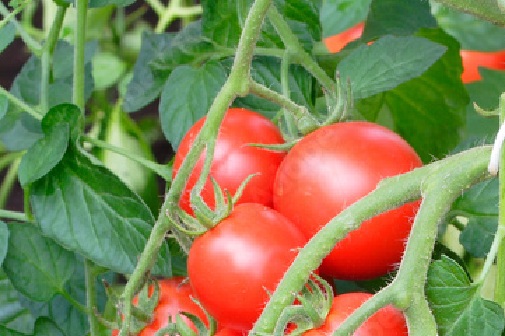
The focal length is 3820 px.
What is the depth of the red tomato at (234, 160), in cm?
91.6
